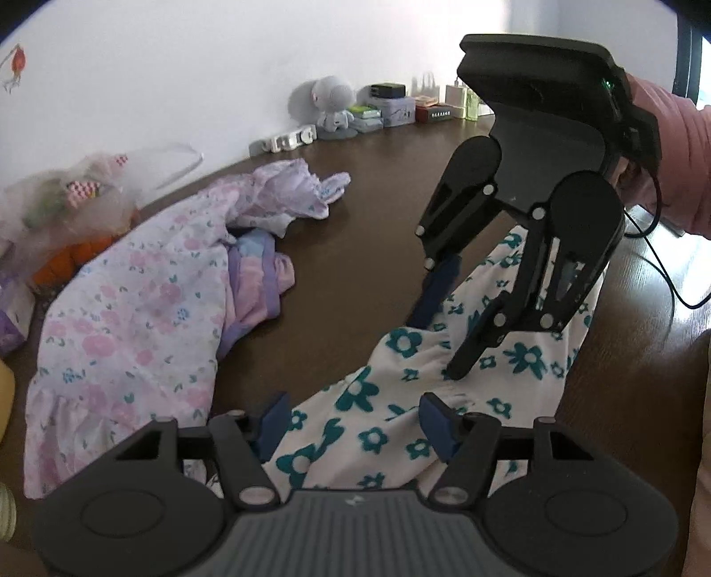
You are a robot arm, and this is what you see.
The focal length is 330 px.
Range to point [574, 95]? Roughly is fine. about 0.09 meters
Estimate the camera's range to point [273, 356]. Roughly is fine. about 0.25 meters
If I'm looking through this camera, how far away is point [520, 558]? Roughly is fine. about 0.04 meters
